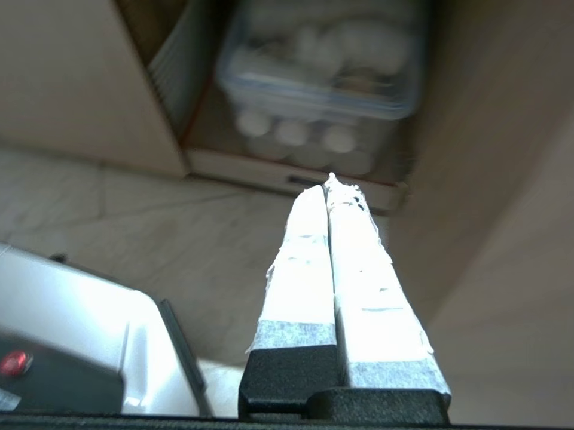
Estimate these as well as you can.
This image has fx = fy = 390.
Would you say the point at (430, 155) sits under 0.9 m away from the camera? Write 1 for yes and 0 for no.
1
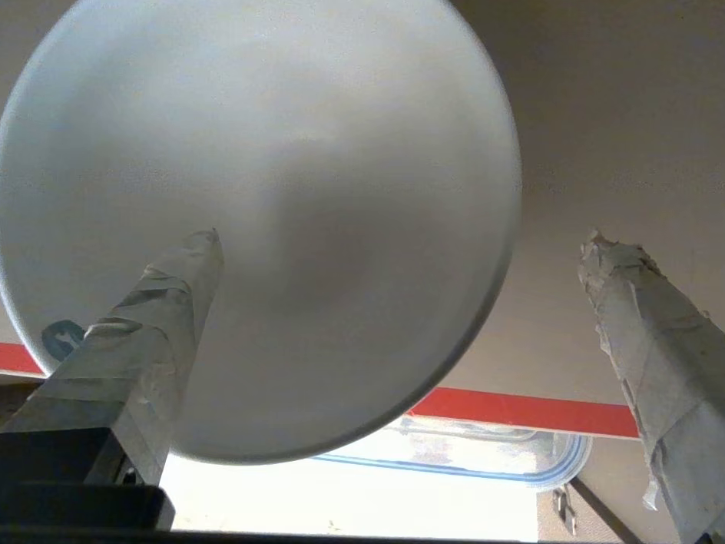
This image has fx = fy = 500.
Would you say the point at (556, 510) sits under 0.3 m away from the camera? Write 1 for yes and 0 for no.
0
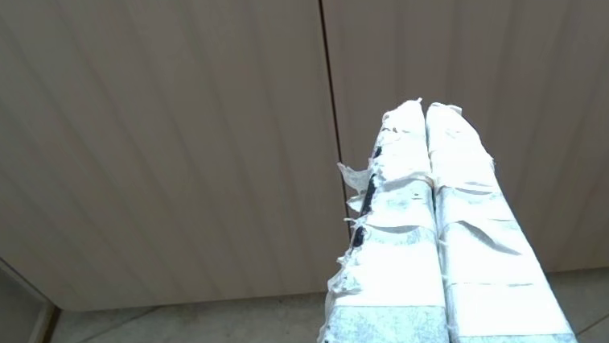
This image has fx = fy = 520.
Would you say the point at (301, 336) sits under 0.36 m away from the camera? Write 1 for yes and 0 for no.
0
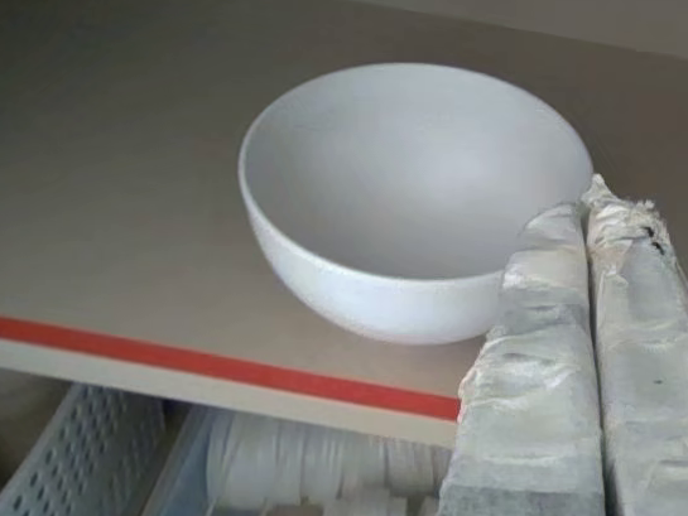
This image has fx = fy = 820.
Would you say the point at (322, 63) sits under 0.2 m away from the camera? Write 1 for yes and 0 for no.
0
